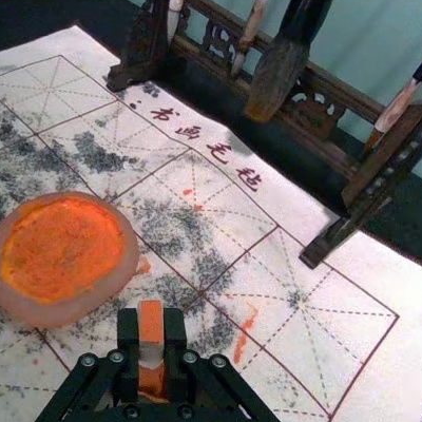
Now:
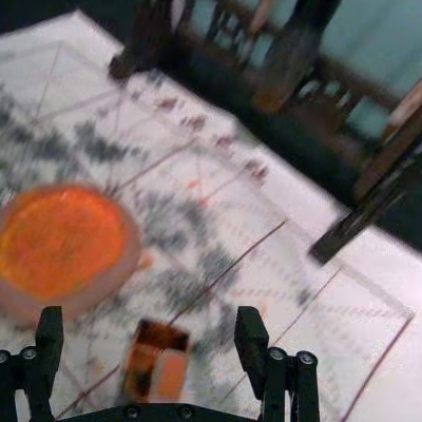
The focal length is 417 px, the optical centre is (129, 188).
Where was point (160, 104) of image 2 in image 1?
[156, 115]
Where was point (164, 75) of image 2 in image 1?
[158, 87]
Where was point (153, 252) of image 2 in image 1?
[150, 258]
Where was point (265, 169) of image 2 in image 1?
[257, 176]
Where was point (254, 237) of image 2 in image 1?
[247, 242]
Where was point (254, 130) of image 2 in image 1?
[247, 138]
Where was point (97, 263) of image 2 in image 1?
[97, 269]
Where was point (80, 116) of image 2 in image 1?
[79, 127]
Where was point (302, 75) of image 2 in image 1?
[290, 87]
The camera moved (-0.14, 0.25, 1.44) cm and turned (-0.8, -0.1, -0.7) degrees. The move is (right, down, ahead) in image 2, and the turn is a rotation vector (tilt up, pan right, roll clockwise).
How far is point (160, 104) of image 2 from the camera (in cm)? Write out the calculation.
Same point in image 1: (156, 115)
Lens distortion: small
Corrected for the turn = (156, 115) rotated by (0.8, 0.1, 0.7) degrees = (158, 109)
Disparity in y = 109 − 104 = 5 px, too small to triangulate
Depth by eye ≈ 39.9 cm
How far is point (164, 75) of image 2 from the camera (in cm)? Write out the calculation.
Same point in image 1: (158, 87)
Lens distortion: small
Corrected for the turn = (158, 87) rotated by (0.8, 0.1, 0.7) degrees = (160, 81)
Disparity in y = 81 − 75 = 6 px, too small to triangulate
Depth by eye ≈ 43.5 cm
